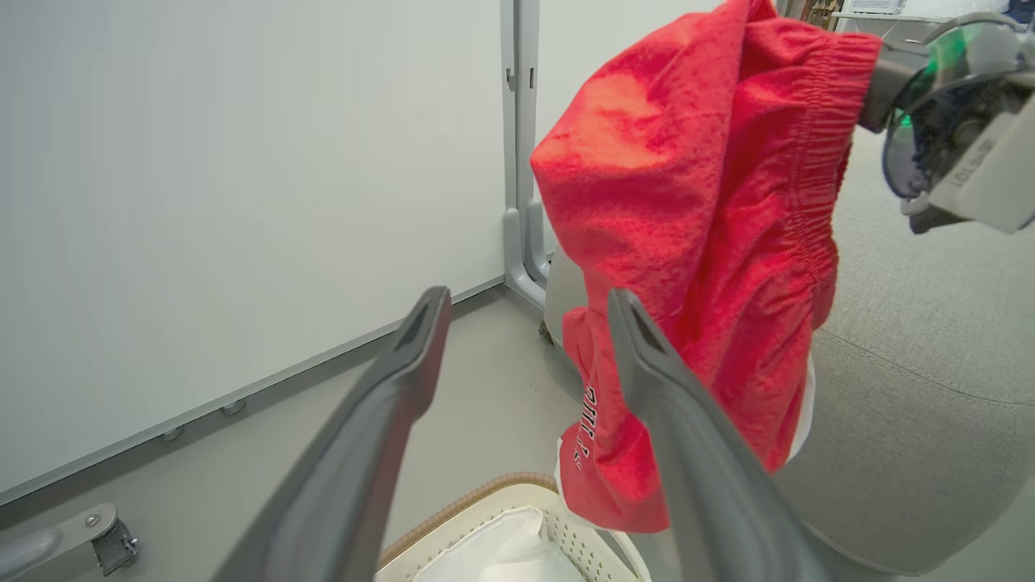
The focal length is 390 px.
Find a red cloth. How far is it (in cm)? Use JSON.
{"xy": [691, 154], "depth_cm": 14.6}
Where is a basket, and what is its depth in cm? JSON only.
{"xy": [519, 490], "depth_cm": 43.0}
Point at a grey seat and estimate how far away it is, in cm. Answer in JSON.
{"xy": [903, 478], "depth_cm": 33.6}
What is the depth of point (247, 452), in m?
0.608
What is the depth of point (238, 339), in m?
0.582
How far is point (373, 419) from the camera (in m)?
0.066
